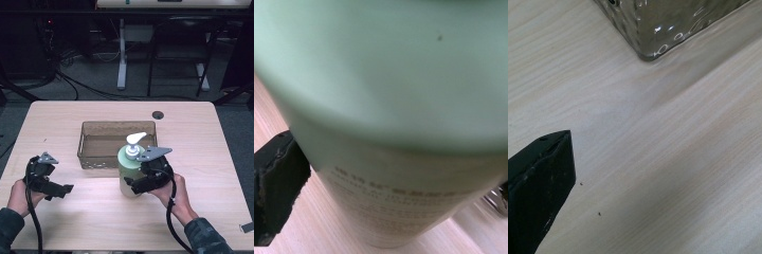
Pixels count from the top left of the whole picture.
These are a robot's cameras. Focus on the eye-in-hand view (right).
the surface at column 532, row 235 vs the surface at column 688, row 107, which is further away
The surface at column 688, row 107

Let me know the depth of the tray at column 671, row 27.
Around 16.3 cm

If you measured straight from the surface at column 532, row 235 to the tray at column 671, row 27 with a ruler, what would you get?
Around 14.9 cm

